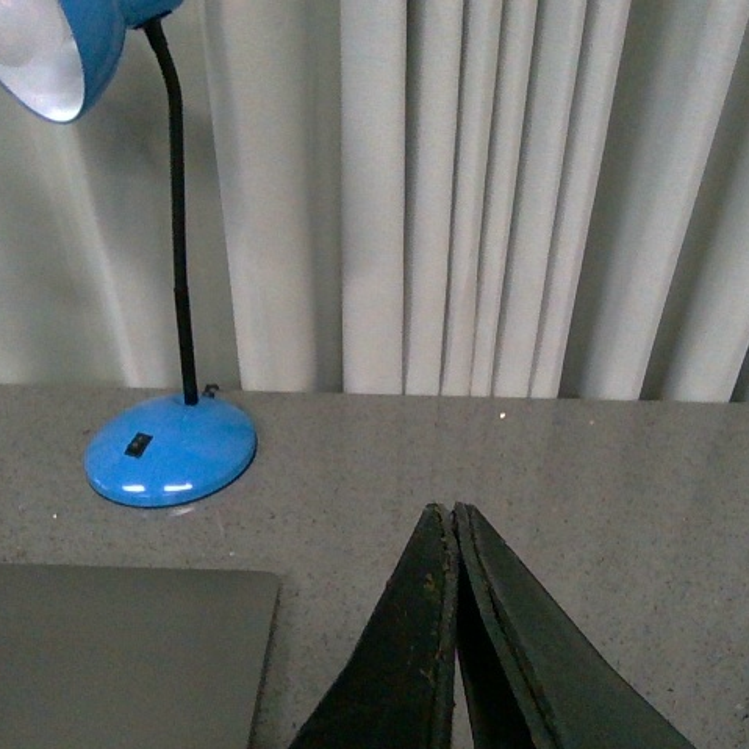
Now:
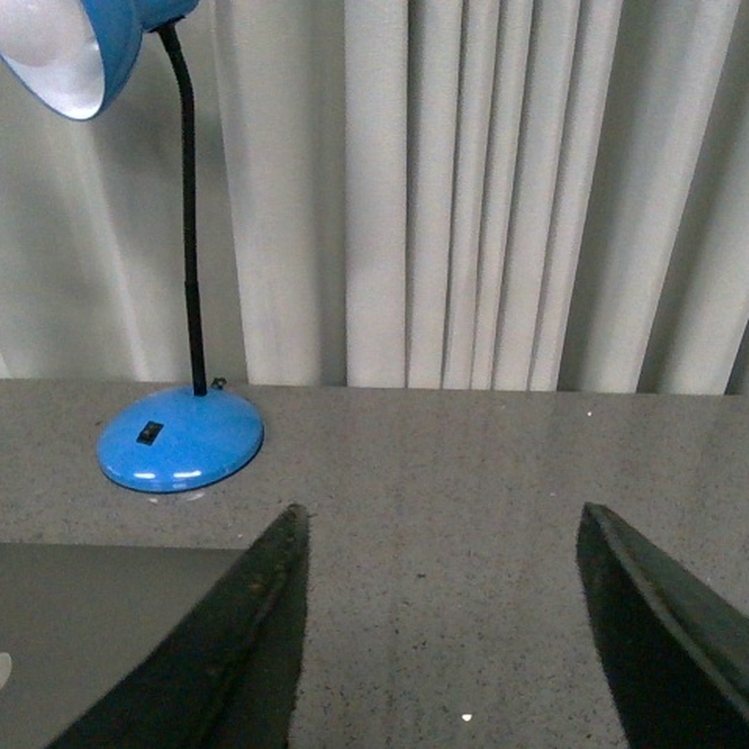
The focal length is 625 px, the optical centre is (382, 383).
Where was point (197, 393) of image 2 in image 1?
[188, 401]
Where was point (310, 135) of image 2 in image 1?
[304, 135]
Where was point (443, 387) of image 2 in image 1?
[441, 394]
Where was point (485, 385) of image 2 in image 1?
[485, 392]
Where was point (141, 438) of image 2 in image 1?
[129, 450]
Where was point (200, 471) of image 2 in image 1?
[192, 484]
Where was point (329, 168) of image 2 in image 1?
[324, 169]
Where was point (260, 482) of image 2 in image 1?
[252, 496]
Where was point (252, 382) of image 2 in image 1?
[245, 388]
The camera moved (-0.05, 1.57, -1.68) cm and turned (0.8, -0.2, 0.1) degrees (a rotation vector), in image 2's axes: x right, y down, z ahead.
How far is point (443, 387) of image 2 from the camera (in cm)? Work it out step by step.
Same point in image 1: (441, 394)
Lens distortion: small
Without the rotation = (441, 394) rotated by (-0.8, 0.2, -0.1) degrees = (443, 403)
Parallax in y = 403 - 387 = 16 px
Pixels from centre = 403 - 383 = 20 px
Depth = (focal length * move down - pixels from centre * move ahead) / parallax = (625 * 1.57 - 20 * (-1.68)) / 16 = (981.25 - (-33.6)) / 16 = 1014.85 / 16 = 63.4 cm
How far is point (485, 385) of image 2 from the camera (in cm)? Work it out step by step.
Same point in image 1: (485, 392)
Lens distortion: small
Without the rotation = (485, 392) rotated by (-0.8, 0.2, -0.1) degrees = (487, 401)
Parallax in y = 401 - 385 = 16 px
Pixels from centre = 401 - 383 = 18 px
Depth = (focal length * move down - pixels from centre * move ahead) / parallax = (625 * 1.57 - 18 * (-1.68)) / 16 = (981.25 - (-30.24)) / 16 = 1011.49 / 16 = 63.2 cm
